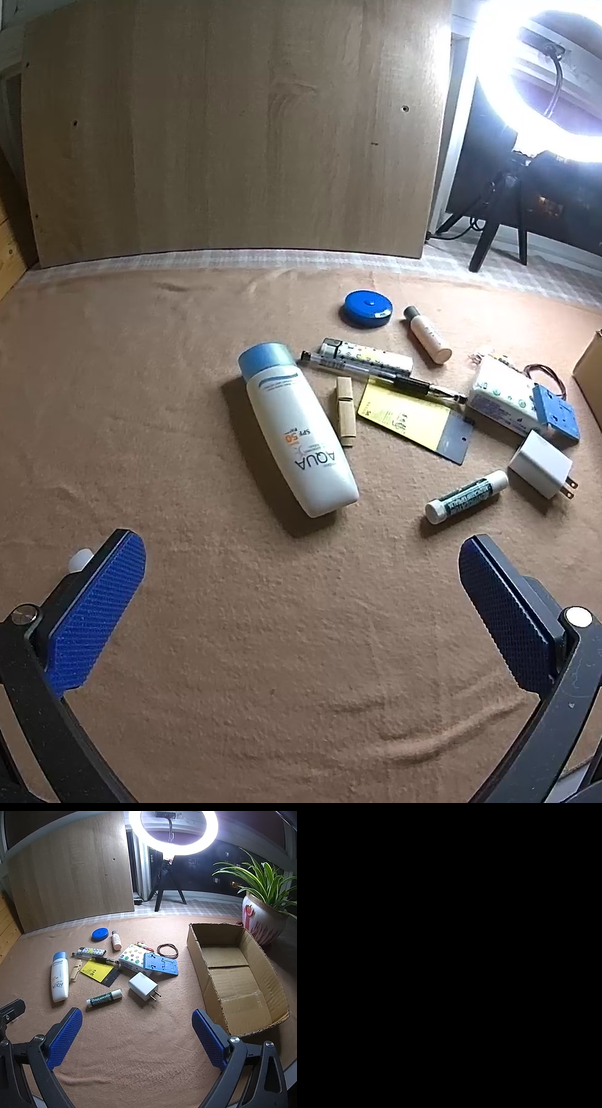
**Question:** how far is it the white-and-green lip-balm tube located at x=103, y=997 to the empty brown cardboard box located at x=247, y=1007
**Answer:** ~28.8cm

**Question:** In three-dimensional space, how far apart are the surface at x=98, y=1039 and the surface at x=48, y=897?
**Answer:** ~54.7cm

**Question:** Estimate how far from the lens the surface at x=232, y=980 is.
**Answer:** ~27.2cm

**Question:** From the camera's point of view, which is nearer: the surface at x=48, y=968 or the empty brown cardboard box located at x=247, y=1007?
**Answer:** The empty brown cardboard box located at x=247, y=1007

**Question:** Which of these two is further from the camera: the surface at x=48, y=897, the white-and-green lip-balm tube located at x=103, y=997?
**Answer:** The surface at x=48, y=897

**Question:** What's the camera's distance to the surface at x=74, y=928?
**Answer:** ~44.2cm

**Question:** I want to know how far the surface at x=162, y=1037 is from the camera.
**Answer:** ~20.6cm

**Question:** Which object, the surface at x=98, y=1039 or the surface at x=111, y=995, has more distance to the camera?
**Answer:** The surface at x=111, y=995

